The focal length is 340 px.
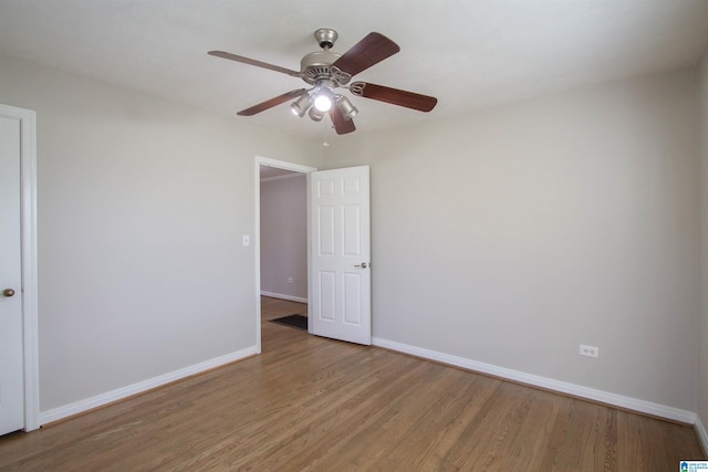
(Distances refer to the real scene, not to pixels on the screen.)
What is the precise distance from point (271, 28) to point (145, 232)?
1.97 m

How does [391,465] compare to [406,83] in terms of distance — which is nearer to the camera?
[391,465]

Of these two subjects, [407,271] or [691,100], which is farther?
[407,271]

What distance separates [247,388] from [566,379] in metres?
2.67

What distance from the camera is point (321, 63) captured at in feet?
5.98

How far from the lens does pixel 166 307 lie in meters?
3.03

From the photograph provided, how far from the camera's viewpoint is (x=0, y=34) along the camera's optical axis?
1.99 m

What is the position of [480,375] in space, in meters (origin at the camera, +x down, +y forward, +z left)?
(1.30, 3.20, -1.18)

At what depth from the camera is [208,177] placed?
3.31 metres

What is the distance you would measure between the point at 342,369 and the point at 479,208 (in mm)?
2022

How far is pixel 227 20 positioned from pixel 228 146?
1745mm

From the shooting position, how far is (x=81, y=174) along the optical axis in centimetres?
254

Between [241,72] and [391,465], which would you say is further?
[241,72]

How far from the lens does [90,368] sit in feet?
8.50

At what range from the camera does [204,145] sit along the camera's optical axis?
10.7ft

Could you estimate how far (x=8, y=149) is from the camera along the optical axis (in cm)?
225

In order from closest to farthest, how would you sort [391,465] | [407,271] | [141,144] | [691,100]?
1. [391,465]
2. [691,100]
3. [141,144]
4. [407,271]

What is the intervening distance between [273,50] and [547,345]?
309 centimetres

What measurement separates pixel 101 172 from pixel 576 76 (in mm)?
3653

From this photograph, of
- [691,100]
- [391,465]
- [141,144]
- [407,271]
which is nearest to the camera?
[391,465]

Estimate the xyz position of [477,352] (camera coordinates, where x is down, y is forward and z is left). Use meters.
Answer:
(1.11, 3.29, -1.18)

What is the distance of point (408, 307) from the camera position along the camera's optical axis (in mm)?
3752

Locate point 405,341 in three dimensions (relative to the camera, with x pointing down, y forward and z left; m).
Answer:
(1.15, 3.78, -0.57)
